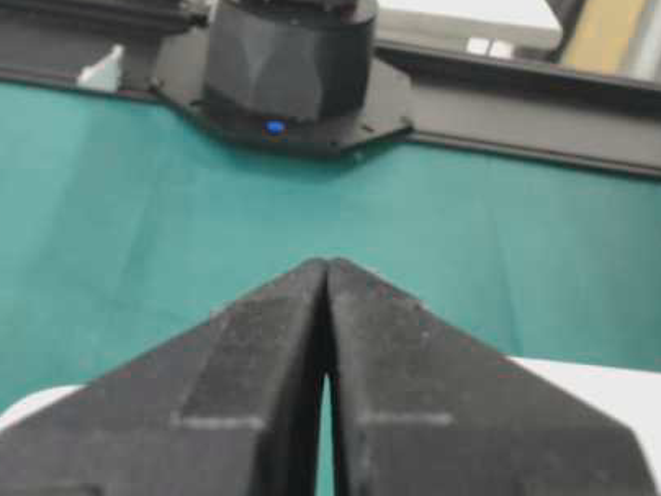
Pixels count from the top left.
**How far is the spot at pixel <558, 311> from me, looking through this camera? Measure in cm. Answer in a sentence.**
The spot at pixel <558, 311> is at a depth of 65.9 centimeters.

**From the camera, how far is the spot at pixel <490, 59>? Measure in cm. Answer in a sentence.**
From the viewpoint of this photo, the spot at pixel <490, 59> is 95.0 centimeters away.

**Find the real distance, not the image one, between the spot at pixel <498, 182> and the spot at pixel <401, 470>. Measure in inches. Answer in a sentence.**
The estimated distance from the spot at pixel <401, 470> to the spot at pixel <498, 182> is 28.2 inches.

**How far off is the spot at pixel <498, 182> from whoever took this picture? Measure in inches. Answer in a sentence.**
The range from the camera to the spot at pixel <498, 182> is 31.1 inches.

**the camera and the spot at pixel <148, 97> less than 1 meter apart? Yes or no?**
yes

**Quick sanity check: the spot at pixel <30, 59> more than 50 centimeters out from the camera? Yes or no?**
yes

